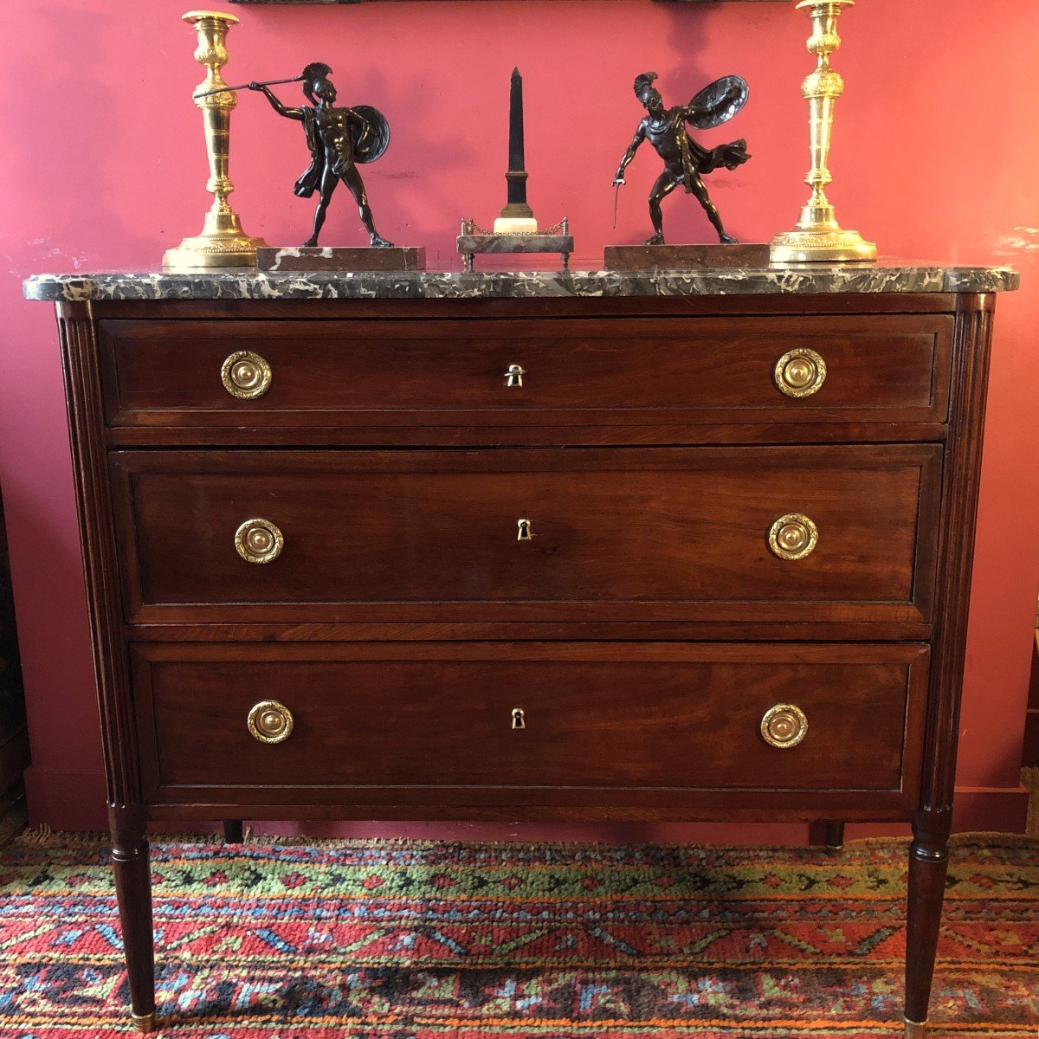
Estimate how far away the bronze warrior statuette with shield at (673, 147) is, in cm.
142.6
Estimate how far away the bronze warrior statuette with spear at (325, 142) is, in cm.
142.8
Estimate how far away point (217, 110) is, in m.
1.442
